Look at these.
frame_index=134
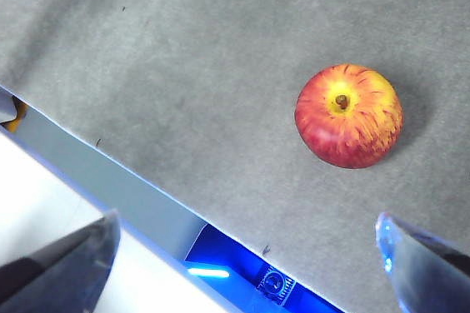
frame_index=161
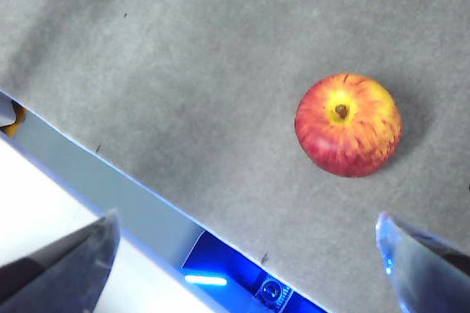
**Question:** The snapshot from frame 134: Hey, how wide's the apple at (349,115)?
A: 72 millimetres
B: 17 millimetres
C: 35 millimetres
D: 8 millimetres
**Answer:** A

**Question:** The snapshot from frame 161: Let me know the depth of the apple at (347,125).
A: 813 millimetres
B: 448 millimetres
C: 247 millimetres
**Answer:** C

